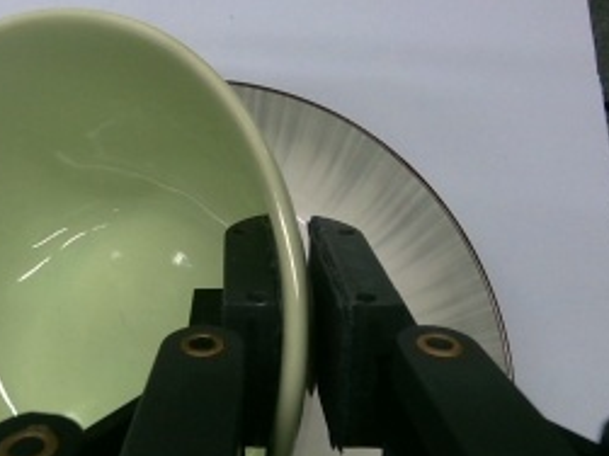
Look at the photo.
Taking 9.1cm as the threshold, is the plate @ <411, 217> beyond it from the camera? Yes.
What's the spatial distance between point <527, 333> and the plate @ <411, 217>? 5.4cm.
Find the distance between point <42, 382> and point <573, 200>. 17.7cm.
From where the camera stands, is point <418, 435> or point <42, 382> closer? Point <418, 435>.
is point <583, 151> further away than 9cm from cam Yes.
Is point <556, 243> more than 40cm from where the picture was taken? No.
